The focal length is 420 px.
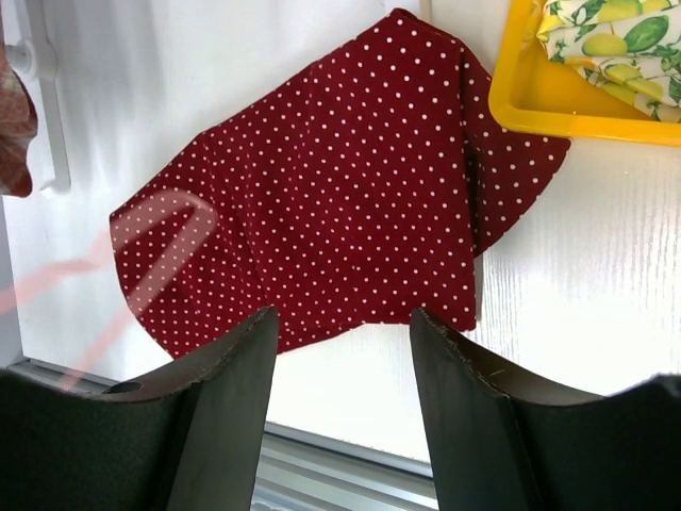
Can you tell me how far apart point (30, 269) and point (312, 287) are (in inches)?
21.68

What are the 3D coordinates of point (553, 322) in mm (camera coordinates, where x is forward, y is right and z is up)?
(316, 156, -48)

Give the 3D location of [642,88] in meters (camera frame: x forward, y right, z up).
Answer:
(0.246, 0.174, 0.100)

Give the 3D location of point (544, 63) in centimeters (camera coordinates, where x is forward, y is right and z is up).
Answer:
(28.2, 13.3, 13.1)

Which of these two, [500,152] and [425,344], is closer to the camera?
[425,344]

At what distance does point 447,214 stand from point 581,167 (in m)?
0.10

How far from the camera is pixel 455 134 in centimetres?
29.3

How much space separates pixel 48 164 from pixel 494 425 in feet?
2.24

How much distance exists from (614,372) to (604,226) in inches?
4.15

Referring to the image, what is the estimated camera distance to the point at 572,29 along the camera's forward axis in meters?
0.26

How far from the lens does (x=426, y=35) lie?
294 mm

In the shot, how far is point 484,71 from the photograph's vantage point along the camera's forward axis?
0.972 feet

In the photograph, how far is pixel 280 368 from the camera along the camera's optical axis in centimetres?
44.9

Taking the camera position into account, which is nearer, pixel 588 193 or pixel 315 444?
pixel 588 193

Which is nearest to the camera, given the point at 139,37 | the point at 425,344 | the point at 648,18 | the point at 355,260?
the point at 425,344

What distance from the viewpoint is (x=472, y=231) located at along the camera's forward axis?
0.32m

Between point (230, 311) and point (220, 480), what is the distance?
364 millimetres

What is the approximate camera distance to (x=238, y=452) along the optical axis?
0.10 metres

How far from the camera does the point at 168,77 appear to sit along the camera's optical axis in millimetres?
475

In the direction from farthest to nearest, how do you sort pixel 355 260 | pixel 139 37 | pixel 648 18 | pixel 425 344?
pixel 139 37 > pixel 355 260 > pixel 648 18 > pixel 425 344

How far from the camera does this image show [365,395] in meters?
0.40

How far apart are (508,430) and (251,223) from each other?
357 mm

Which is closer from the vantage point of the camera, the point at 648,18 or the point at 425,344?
the point at 425,344
